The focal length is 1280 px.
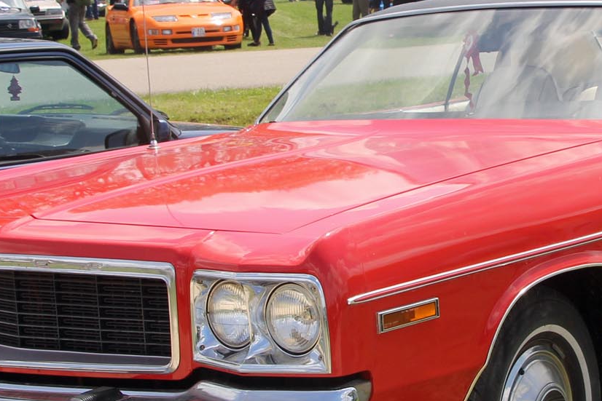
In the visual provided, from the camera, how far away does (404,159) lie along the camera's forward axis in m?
3.54

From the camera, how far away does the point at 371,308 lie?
2.77 m

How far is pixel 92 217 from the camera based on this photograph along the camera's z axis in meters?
3.19

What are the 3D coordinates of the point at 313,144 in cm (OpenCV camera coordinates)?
(4, -18, 401)

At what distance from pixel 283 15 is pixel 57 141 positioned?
31.7 meters

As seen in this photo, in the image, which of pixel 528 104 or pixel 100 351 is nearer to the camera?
pixel 100 351

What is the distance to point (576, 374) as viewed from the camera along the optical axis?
341 cm

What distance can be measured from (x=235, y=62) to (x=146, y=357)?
17779 millimetres

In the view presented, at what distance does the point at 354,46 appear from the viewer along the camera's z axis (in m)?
4.82

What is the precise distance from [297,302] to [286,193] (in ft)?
1.72

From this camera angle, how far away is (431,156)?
355 centimetres

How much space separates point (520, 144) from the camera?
12.0ft

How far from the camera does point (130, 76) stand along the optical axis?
1843 centimetres

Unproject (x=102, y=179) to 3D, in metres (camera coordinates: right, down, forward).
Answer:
(-0.58, -0.06, 3.80)

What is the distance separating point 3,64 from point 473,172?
3009 mm

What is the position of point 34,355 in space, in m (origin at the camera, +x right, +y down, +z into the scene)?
(-0.64, 0.37, 3.15)

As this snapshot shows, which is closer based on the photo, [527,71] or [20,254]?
[20,254]

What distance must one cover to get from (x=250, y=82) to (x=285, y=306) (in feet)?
45.7

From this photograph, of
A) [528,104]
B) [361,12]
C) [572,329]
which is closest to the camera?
[572,329]

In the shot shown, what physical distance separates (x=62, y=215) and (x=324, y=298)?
863 millimetres

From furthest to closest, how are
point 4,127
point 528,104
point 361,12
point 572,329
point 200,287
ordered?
point 361,12
point 4,127
point 528,104
point 572,329
point 200,287

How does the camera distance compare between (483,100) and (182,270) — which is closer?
(182,270)

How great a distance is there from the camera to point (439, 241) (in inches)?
116
